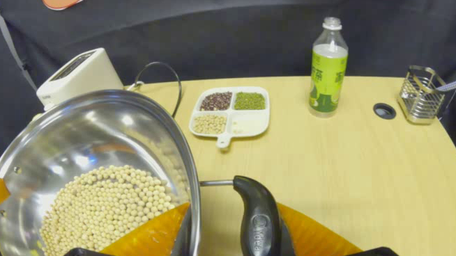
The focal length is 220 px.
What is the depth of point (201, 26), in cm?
60.3
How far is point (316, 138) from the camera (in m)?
0.388
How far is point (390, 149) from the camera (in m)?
0.325
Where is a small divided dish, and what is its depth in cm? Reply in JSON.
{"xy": [246, 120], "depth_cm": 44.5}
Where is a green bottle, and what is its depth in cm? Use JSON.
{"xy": [330, 47], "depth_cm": 33.1}
